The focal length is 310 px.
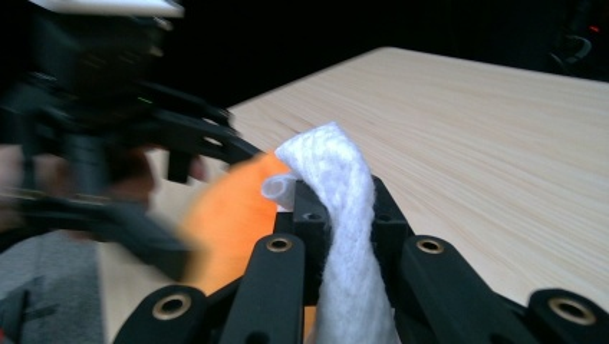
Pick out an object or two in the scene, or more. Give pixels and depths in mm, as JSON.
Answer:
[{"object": "white wipe", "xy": [338, 178], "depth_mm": 85}]

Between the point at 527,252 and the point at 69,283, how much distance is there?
1.485 m

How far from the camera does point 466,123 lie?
37.4 cm

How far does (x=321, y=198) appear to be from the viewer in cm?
8.5

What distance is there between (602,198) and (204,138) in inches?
12.18

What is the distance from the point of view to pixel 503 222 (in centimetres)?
24.7

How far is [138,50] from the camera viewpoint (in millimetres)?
169

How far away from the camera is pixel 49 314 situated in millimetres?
1089

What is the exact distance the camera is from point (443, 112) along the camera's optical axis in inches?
15.92

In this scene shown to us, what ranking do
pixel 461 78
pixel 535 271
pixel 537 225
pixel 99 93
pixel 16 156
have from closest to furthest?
pixel 16 156
pixel 99 93
pixel 535 271
pixel 537 225
pixel 461 78

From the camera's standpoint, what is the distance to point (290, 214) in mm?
91

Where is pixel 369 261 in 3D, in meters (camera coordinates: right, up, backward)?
(0.016, -0.021, -0.074)

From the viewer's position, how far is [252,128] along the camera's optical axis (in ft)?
1.516

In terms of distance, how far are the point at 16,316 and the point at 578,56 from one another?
2488 mm

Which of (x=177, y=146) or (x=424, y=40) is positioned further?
(x=424, y=40)

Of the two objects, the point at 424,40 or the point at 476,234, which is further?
the point at 424,40

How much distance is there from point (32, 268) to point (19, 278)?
4.9 centimetres

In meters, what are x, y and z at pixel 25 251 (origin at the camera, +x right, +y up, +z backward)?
(-1.252, -0.359, -1.391)
